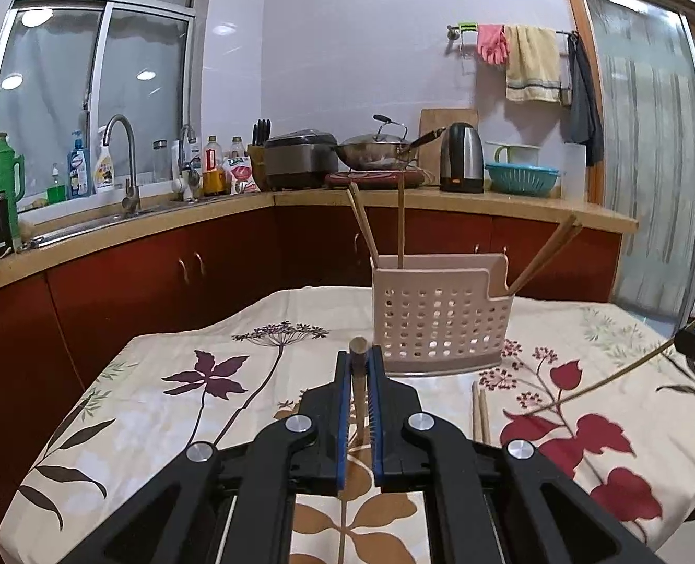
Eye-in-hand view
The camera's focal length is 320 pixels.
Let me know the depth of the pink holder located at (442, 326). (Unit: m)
Approximately 0.376 m.

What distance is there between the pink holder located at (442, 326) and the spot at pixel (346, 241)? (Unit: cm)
Approximately 65.4 cm.

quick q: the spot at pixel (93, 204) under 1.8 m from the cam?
Yep.

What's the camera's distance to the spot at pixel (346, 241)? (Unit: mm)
Approximately 993 mm.

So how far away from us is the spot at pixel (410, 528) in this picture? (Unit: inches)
Approximately 7.8 in.

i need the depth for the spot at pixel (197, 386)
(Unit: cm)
Approximately 37.9 cm.

